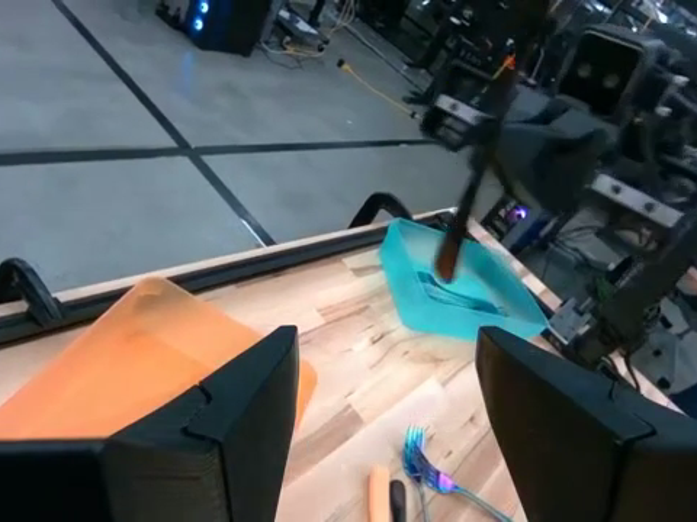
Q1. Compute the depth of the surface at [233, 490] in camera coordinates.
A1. 0.2 feet

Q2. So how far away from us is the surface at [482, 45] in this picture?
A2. 14.0 feet

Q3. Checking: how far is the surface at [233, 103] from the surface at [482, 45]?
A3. 8.5 feet

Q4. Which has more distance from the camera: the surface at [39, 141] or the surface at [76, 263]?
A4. the surface at [39, 141]

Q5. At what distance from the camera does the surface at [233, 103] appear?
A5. 9.3 feet

